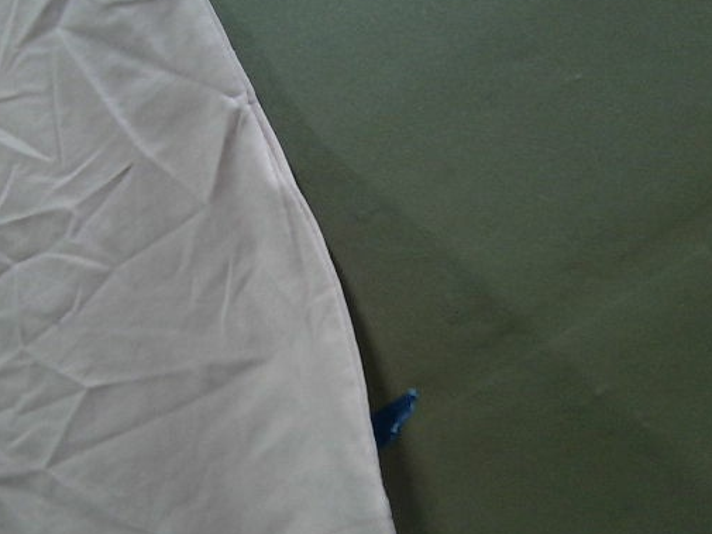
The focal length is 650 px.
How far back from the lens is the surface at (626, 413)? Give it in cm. 19.0 centimeters
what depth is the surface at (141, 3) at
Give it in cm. 21.8 centimeters
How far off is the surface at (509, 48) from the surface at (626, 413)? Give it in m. 0.113 meters
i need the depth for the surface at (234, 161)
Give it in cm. 21.1 centimeters
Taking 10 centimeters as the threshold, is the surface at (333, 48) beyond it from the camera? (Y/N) Y
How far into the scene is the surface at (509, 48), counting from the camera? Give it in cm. 19.7 centimeters
